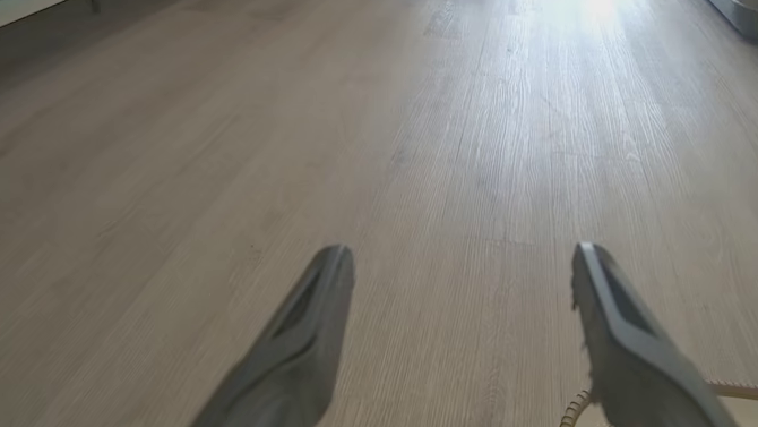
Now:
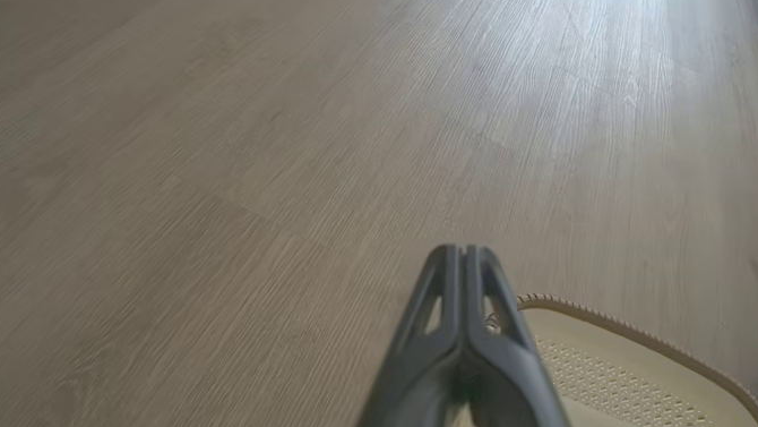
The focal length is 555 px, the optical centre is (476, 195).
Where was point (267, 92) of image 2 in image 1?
[301, 275]
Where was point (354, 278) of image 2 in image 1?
[430, 422]
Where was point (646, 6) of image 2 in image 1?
[617, 65]
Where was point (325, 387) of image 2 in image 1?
out of view
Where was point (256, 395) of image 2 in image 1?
out of view
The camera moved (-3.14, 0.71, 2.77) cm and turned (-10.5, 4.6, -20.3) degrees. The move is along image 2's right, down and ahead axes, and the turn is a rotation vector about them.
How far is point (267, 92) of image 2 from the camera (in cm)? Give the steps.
Match in image 1: (301, 275)
Lens distortion: small
Corrected for the turn = (301, 275) rotated by (10.5, -4.6, 20.3) degrees = (252, 100)
Disparity in x = 252 − 267 = -15 px
Pixels from centre = 252 − 476 = -224 px
Depth = (focal length × move right − pixels from centre × move ahead) / disparity = (555 × (-3.14) − (-224) × 2.77) / (-15) = (-1742.7 − (-620.48)) / (-15) = -1122.22 / (-15) = 74.8 cm
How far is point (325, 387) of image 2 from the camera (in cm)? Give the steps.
Match in image 1: out of view, so can't triangulate
Depth by eye ≈ 51.9 cm
